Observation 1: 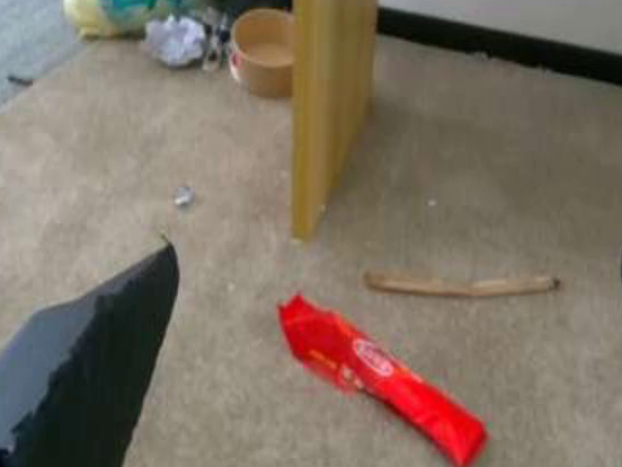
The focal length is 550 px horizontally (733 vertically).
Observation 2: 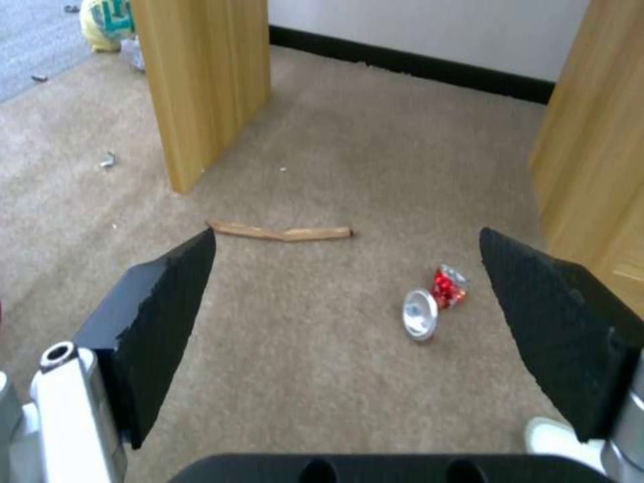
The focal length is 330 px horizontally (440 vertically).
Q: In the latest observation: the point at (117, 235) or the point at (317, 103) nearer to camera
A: the point at (117, 235)
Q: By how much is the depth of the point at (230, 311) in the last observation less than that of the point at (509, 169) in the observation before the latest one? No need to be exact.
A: 0.41 m
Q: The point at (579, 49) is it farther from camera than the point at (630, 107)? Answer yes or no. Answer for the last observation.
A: yes
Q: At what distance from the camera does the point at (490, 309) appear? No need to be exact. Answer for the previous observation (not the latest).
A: 0.66 m
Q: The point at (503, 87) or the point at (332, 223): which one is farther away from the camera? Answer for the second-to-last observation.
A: the point at (503, 87)
